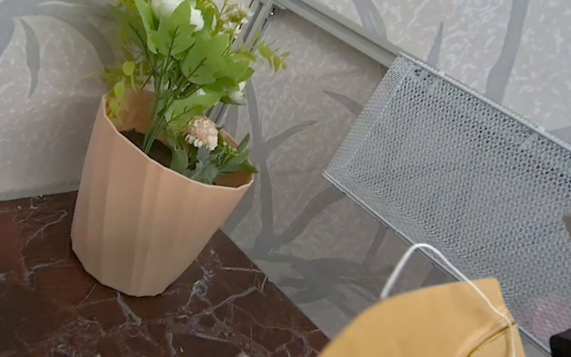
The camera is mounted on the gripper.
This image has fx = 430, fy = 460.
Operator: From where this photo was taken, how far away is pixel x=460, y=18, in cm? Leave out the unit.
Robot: 65.7
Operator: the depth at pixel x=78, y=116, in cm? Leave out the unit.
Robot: 58.6
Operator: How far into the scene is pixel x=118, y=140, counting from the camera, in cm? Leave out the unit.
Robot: 42.0
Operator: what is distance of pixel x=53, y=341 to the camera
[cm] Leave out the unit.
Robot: 40.5
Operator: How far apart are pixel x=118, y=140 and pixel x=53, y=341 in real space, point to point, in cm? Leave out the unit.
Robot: 20.2
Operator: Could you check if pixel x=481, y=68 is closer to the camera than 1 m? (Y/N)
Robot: Y
